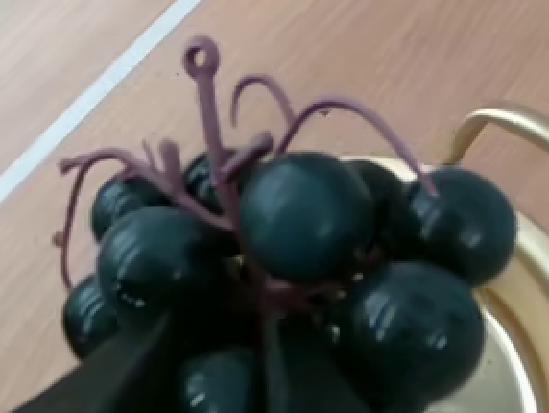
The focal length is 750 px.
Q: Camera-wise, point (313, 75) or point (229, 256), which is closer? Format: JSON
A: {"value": "point (229, 256)"}
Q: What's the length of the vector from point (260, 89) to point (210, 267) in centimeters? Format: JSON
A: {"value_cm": 25.8}
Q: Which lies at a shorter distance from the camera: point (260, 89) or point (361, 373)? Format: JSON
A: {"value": "point (361, 373)"}
